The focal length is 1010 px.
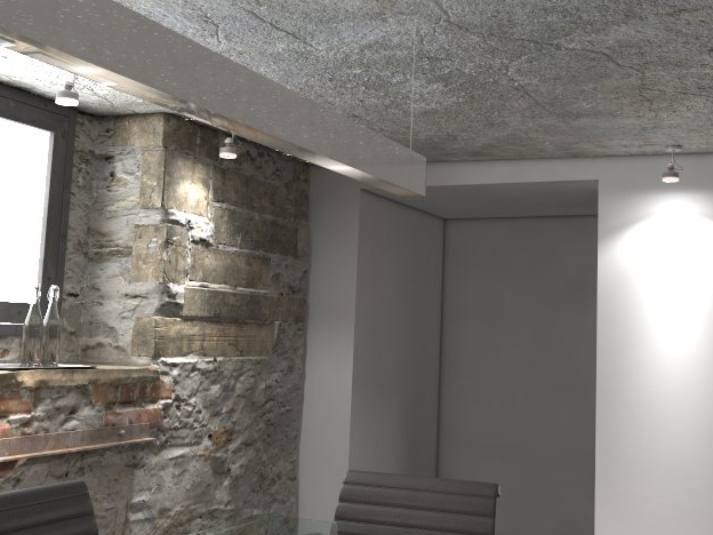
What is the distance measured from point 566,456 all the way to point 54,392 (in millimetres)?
3542

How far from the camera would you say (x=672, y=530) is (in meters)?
4.68

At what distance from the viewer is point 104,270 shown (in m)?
4.43

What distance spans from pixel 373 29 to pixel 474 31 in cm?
31

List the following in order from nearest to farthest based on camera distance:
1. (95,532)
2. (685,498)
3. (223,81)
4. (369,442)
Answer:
(223,81) < (95,532) < (685,498) < (369,442)

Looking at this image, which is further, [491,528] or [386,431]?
[386,431]

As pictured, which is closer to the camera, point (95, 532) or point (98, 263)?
point (95, 532)

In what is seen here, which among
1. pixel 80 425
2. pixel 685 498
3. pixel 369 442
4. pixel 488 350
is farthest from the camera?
pixel 488 350

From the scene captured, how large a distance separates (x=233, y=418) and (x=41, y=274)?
1173 millimetres

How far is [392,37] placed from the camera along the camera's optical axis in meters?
3.10

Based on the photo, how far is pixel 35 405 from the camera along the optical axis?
366cm

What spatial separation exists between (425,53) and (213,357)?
2011 mm

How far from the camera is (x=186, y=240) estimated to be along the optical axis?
4.49m

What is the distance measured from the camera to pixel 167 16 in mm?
3012

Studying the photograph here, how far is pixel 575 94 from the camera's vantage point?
371 centimetres

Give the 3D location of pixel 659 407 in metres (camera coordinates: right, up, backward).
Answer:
(1.43, -0.66, -4.74)

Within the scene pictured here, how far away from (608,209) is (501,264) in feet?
5.48

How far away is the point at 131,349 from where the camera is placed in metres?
4.34

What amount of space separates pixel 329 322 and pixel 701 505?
6.82 feet

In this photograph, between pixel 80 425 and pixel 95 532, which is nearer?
pixel 95 532

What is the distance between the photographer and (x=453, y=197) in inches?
224

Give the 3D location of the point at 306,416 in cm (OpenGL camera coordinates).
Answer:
(-26, -79, -550)

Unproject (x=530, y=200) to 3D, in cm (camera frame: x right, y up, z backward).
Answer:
(100, 38, -574)
